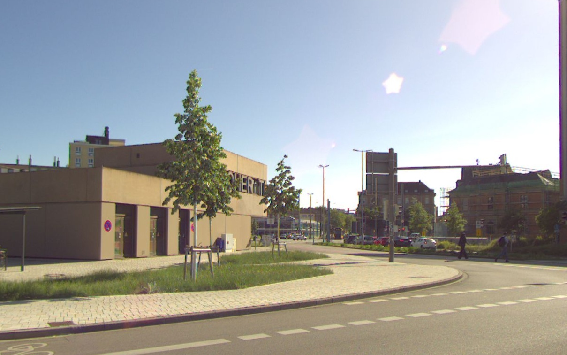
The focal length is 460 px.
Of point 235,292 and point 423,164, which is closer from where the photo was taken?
point 235,292

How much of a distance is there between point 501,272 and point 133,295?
44.0 ft

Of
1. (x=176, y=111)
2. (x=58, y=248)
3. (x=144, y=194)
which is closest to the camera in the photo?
(x=176, y=111)

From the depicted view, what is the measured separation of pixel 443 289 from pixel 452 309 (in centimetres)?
309

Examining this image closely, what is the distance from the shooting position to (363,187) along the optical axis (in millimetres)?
26914

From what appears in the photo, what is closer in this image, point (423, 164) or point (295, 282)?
point (295, 282)

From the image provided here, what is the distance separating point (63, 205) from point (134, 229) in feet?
13.0

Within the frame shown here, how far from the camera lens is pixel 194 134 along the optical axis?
13394mm

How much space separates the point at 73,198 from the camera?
23110 millimetres

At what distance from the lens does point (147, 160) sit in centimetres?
3267

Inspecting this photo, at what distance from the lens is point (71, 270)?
1640 centimetres

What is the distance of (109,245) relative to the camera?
23032 mm

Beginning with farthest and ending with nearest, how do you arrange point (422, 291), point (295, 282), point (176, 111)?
1. point (176, 111)
2. point (295, 282)
3. point (422, 291)

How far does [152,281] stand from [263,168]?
3184 centimetres

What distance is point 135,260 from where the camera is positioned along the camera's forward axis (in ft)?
69.7

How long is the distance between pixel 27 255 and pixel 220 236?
1370 cm

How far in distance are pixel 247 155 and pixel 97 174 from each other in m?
18.3

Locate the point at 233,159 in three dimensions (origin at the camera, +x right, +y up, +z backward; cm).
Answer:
(-403, 138, -3713)

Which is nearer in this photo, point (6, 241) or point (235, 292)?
point (235, 292)

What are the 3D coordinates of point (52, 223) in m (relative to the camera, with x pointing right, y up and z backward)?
(-12.19, -2.30, -23.41)

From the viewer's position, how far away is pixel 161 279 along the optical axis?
12.0 meters

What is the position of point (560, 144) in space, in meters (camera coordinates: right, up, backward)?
(43.67, 4.84, -77.72)

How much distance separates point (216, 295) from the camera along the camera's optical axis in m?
9.83
